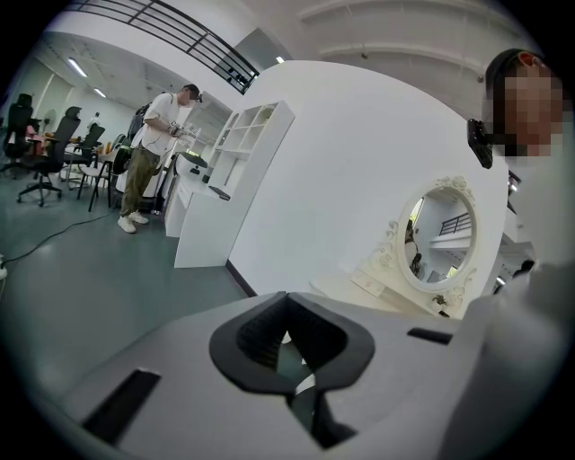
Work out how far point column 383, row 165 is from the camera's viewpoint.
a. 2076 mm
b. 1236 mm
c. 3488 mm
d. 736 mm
d. 736 mm
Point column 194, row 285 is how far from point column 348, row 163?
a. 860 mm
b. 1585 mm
b. 1585 mm
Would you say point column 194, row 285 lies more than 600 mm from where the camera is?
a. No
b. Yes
b. Yes
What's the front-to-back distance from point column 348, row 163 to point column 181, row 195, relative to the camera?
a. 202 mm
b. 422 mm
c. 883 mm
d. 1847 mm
a. 202 mm
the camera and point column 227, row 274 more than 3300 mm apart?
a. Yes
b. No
b. No
